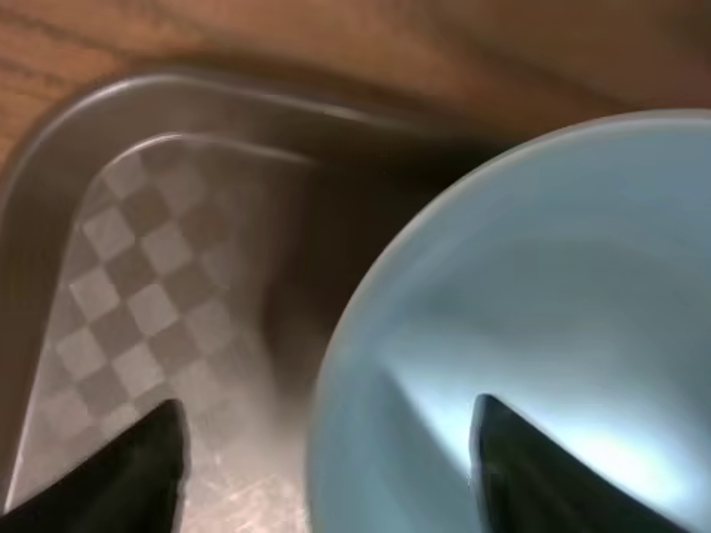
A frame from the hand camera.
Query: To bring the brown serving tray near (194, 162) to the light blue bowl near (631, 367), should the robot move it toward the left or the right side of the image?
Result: Right.
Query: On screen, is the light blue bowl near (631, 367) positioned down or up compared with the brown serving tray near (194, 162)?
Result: Down.
